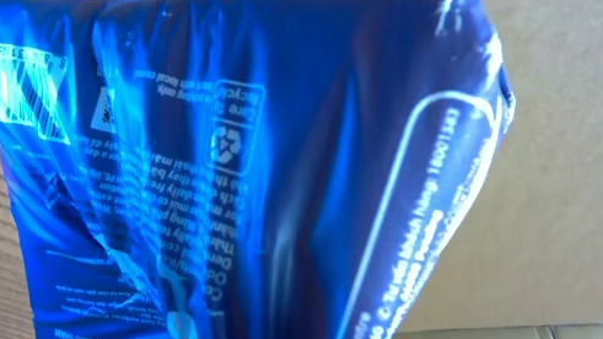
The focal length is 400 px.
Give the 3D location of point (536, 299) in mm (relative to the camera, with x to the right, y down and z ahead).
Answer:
(322, 178, 574)

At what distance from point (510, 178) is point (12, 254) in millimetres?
347

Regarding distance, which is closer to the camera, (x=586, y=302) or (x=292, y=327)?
(x=292, y=327)

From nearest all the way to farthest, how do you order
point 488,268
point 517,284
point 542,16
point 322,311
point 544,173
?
point 322,311, point 542,16, point 544,173, point 488,268, point 517,284

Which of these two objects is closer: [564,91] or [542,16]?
[542,16]

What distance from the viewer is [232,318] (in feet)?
0.237

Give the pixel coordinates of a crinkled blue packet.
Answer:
(251, 166)

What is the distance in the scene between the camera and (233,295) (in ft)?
0.236

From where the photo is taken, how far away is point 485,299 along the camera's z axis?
57.4 cm

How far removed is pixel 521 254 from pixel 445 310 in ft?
0.708

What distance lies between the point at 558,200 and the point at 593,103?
12.3 centimetres

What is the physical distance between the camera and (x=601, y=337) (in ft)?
2.352

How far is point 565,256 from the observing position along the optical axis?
449 millimetres

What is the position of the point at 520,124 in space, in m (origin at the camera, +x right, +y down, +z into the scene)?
(0.140, -0.029, 0.266)

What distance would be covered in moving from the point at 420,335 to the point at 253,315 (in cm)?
77.8

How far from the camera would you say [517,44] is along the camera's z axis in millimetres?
212

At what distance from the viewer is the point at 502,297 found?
0.568 m

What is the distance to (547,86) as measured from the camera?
238 mm
